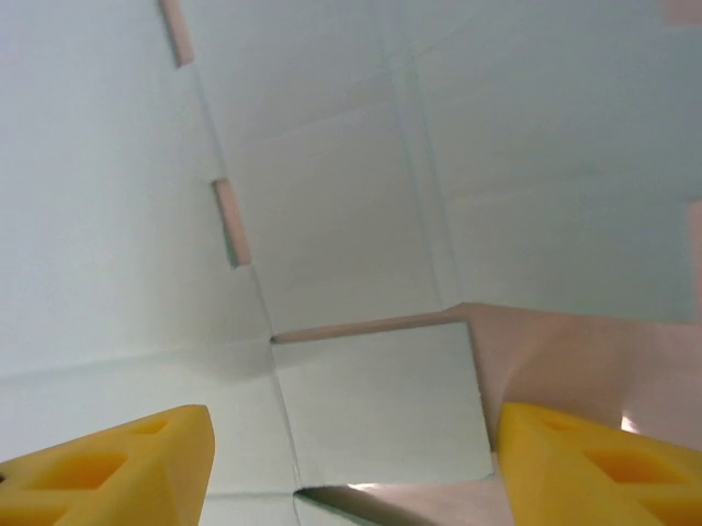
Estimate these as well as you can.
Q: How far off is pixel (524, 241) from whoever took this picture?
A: 3.3in.
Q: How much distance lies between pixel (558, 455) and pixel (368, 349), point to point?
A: 1.7in.
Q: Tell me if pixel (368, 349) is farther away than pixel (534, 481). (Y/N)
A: Y.
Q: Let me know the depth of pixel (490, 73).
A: 3.1in.
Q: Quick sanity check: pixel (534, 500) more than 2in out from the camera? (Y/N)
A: Y.
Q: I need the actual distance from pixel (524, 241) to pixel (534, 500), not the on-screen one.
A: 1.9in.
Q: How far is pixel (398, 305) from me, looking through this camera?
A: 3.7in.
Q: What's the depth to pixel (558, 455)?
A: 2.7in.
